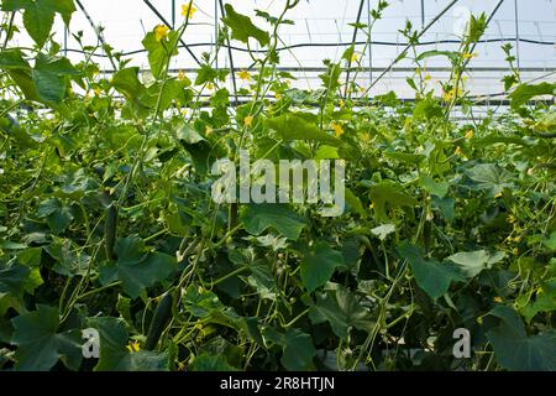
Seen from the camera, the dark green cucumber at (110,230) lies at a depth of 2460 mm.
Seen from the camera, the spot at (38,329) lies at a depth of 2306 mm.
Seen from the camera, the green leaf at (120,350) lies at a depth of 2278 mm.
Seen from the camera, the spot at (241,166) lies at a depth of 2356 mm.
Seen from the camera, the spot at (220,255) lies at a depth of 2875 mm.
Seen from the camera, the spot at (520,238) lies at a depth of 2943 mm.
